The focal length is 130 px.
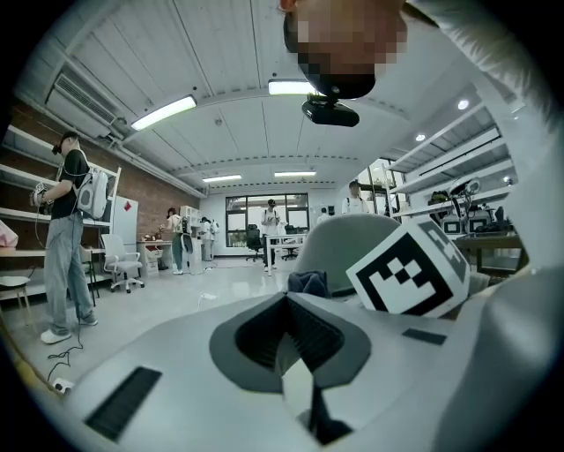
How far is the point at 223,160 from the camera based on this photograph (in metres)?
3.334

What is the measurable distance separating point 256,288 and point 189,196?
4.512m

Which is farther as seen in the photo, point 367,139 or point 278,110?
point 367,139

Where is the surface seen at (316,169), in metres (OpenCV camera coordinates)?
(1.167, -1.901, 4.195)

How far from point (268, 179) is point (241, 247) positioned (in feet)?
9.229

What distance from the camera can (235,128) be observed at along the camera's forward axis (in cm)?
224.9

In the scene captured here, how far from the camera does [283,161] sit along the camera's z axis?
11.349ft

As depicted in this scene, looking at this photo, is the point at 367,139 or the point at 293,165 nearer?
the point at 367,139

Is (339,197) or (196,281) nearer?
(196,281)

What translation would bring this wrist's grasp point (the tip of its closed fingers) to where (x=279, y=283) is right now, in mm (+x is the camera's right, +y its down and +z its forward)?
(-48, 934, 2067)

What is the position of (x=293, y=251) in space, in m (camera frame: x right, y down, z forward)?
(0.426, 0.895, 4.734)

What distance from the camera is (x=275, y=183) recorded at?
522.3 centimetres

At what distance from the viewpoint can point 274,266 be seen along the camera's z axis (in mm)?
3237

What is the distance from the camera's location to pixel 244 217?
5.036 m

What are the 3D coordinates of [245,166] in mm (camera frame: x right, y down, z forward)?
(-1022, -1675, 3451)

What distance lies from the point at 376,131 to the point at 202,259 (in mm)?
6400

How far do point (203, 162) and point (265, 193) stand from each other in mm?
2497

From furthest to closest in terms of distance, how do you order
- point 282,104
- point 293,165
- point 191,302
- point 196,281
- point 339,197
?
point 339,197 → point 293,165 → point 196,281 → point 282,104 → point 191,302

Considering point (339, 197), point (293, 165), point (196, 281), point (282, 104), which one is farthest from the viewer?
point (339, 197)

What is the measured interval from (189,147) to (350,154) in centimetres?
420.4

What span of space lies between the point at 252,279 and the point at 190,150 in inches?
132.89

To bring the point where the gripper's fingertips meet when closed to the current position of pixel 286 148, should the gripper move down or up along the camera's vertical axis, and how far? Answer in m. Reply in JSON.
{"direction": "up", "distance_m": 2.017}

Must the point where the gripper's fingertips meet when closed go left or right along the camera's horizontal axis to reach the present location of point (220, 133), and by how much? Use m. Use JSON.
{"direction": "left", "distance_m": 1.302}

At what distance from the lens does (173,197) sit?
361.4 centimetres

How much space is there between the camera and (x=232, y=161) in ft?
11.211

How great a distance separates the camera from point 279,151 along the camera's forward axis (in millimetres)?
3180

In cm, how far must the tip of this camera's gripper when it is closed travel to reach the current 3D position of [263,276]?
270.7
